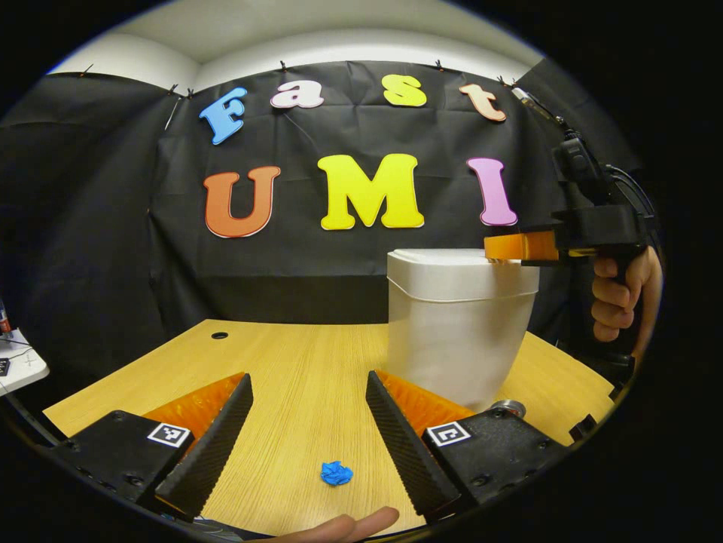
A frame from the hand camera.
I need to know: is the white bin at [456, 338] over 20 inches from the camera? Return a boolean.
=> false
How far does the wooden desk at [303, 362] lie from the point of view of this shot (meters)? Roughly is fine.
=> 0.52 meters
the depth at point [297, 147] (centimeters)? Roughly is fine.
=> 83 centimeters
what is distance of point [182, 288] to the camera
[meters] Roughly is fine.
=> 0.77 meters
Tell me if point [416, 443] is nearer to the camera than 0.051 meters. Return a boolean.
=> false
